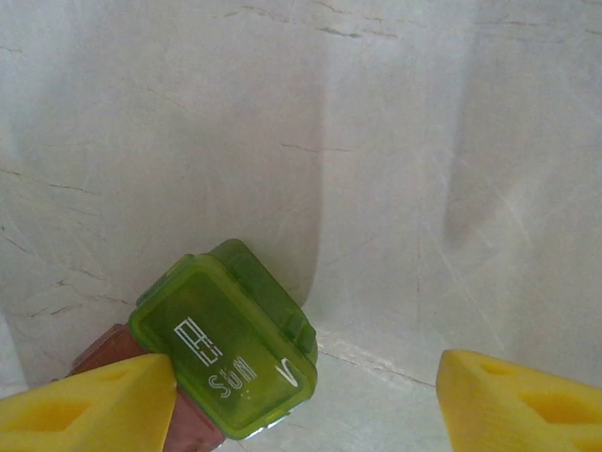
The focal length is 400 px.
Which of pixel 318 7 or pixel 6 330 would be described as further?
pixel 6 330

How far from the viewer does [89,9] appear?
0.098 meters

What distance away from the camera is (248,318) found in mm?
86

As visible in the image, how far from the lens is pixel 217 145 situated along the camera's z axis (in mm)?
101

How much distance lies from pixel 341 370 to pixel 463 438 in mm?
37

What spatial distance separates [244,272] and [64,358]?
0.276ft

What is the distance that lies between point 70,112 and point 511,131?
4.40 inches

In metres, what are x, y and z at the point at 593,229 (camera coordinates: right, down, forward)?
(0.065, 0.001, 0.088)

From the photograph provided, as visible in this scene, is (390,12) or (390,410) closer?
(390,12)

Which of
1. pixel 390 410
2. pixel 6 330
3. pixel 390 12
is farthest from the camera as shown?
pixel 6 330

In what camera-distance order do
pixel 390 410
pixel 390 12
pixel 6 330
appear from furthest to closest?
1. pixel 6 330
2. pixel 390 410
3. pixel 390 12

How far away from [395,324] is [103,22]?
10.7 cm

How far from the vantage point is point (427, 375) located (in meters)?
0.105

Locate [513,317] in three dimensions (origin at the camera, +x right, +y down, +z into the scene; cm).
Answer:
(5.2, 2.2, 9.6)

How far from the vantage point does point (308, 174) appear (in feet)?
0.321

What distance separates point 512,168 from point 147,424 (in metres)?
0.095

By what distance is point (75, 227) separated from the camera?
4.59 inches

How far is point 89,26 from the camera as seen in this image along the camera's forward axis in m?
0.099

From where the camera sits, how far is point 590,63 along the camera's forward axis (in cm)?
8.0

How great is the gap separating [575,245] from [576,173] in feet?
0.054

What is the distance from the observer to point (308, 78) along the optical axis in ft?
0.301

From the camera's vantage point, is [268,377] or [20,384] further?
[20,384]

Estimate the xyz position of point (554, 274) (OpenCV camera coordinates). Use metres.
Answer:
(0.059, 0.011, 0.092)
